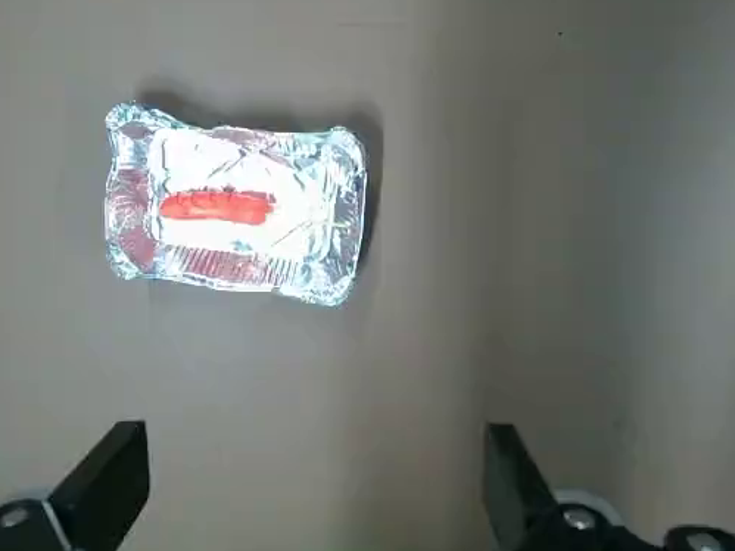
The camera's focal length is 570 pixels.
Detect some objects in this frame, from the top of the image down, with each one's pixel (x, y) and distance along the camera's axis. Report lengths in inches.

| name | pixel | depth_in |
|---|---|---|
| red pepper | [252, 208] | 20.5 |
| silver foil tray | [220, 208] | 20.4 |

